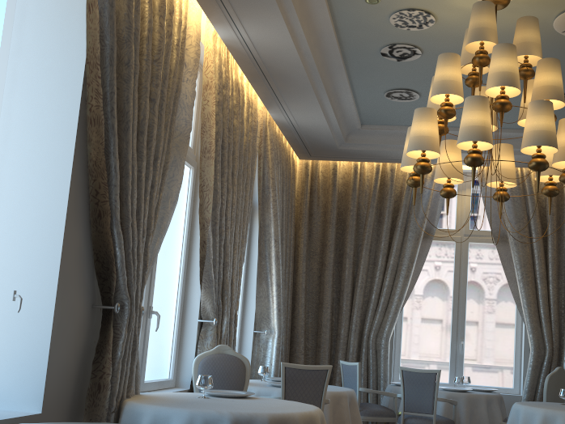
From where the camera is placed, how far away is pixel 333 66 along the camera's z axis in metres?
7.81

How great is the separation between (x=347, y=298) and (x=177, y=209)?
380cm

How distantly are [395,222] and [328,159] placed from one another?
140cm

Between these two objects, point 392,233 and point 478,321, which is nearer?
point 392,233

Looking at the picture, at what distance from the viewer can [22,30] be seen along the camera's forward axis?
4.88m

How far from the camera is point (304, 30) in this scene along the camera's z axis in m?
6.73

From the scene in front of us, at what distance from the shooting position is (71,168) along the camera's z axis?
4628 mm

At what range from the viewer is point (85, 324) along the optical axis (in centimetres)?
487

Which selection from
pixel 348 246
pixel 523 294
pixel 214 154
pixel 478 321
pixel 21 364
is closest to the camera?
pixel 21 364

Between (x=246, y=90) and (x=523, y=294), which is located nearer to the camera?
(x=246, y=90)

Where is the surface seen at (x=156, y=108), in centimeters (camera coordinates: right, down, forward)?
(-93, -77, 547)

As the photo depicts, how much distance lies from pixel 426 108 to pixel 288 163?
5.11m

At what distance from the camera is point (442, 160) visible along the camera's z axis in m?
6.14

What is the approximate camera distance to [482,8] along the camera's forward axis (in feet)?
18.2

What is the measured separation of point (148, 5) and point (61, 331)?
2.44 metres

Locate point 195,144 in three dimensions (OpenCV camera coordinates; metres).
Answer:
(-0.90, -0.70, 7.54)

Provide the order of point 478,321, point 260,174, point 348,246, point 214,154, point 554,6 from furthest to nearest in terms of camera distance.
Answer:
point 478,321 > point 348,246 > point 260,174 > point 214,154 > point 554,6

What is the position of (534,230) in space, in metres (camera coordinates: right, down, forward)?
(3.63, 0.26, 10.12)

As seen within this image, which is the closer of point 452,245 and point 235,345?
point 235,345

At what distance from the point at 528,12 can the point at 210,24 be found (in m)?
2.95

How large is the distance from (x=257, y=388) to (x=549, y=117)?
12.6 feet

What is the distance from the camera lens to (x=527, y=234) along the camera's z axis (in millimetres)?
10119

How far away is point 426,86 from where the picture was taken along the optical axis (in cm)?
826
